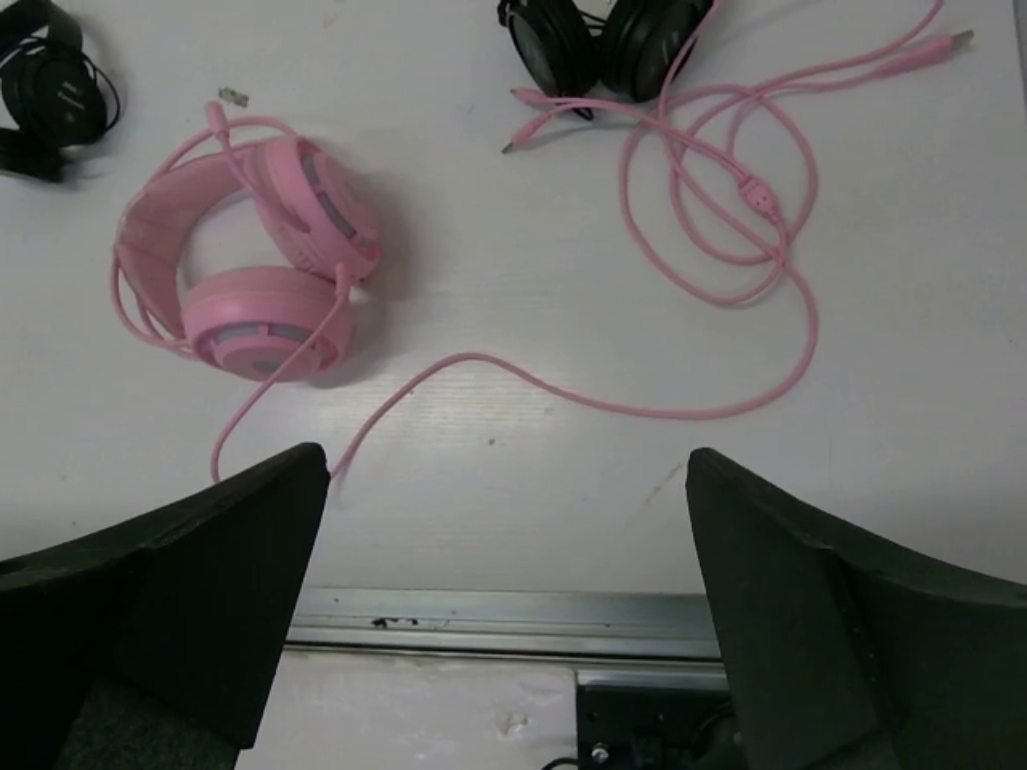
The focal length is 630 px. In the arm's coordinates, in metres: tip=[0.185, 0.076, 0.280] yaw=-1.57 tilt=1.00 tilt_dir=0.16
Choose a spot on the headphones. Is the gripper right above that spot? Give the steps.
Headphones: pixel (265, 324)
Going straight down, the gripper lands at: (622, 454)
Gap right in the image: about -0.203 m
Gap up in the image: about 0.077 m
Image right, in the arm's axes = (cos(yaw), sin(yaw)) = (cos(-1.57), sin(-1.57)) = (0.001, -1.000)
Image up, in the arm's axes = (-sin(yaw), cos(yaw)) = (1.000, 0.001)
Move = gap right * image right + gap up * image up = -0.203 * (0.001, -1.000) + 0.077 * (1.000, 0.001) = (0.077, 0.203) m
Target = tip + move = (0.185, 0.076) + (0.077, 0.203) = (0.262, 0.279) m
Length of the move = sqrt(0.077^2 + 0.203^2) = 0.217 m
Lined up (within 0.02 m)? 0.217 >= 0.02, so no
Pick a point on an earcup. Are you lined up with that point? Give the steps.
Earcup: pixel (291, 167)
Going straight down, the gripper lands at: (622, 454)
Gap right in the image: about -0.183 m
Gap up in the image: about 0.169 m
Image right, in the arm's axes = (cos(yaw), sin(yaw)) = (cos(-1.57), sin(-1.57)) = (0.001, -1.000)
Image up, in the arm's axes = (-sin(yaw), cos(yaw)) = (1.000, 0.001)
Move = gap right * image right + gap up * image up = -0.183 * (0.001, -1.000) + 0.169 * (1.000, 0.001) = (0.169, 0.183) m
Target = tip + move = (0.185, 0.076) + (0.169, 0.183) = (0.354, 0.259) m
Length of the move = sqrt(0.169^2 + 0.183^2) = 0.249 m
Lined up (within 0.02 m)? 0.249 >= 0.02, so no
